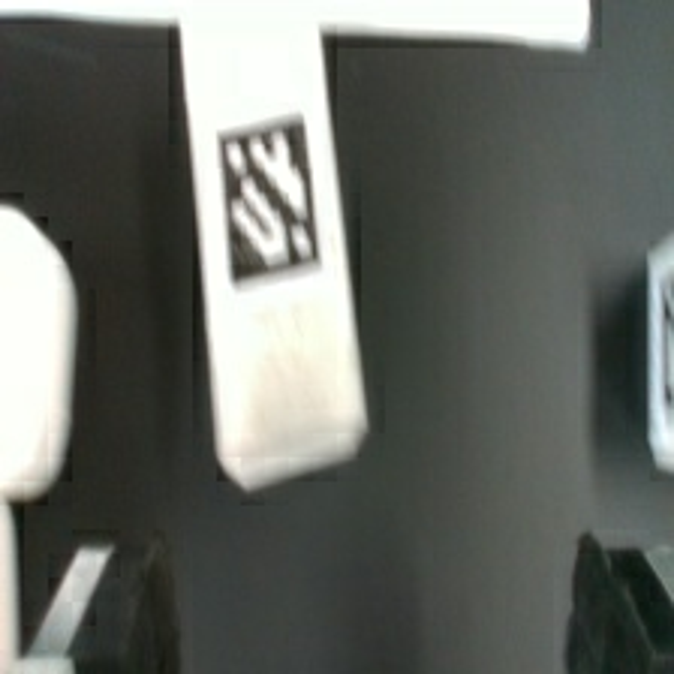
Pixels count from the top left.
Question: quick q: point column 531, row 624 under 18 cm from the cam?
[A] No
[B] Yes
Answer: B

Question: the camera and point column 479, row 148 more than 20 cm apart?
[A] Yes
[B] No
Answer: B

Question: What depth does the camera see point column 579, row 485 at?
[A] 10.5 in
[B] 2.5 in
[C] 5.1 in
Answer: C

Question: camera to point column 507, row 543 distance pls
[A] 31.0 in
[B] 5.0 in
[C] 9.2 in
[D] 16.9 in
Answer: B

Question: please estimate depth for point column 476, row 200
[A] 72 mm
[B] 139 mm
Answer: B

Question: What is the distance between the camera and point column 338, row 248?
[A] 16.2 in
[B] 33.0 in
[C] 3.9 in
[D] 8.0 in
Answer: C

